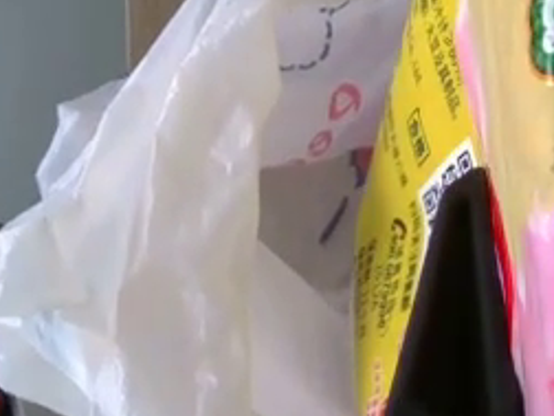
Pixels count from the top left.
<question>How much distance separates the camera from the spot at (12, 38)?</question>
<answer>1.248 m.</answer>
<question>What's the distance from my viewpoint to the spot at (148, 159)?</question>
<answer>0.159 m.</answer>
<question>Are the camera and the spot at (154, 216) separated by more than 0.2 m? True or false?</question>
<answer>False.</answer>
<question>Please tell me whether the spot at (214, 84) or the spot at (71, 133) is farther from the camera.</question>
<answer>The spot at (71, 133).</answer>
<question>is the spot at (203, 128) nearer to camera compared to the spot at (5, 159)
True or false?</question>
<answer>True.</answer>
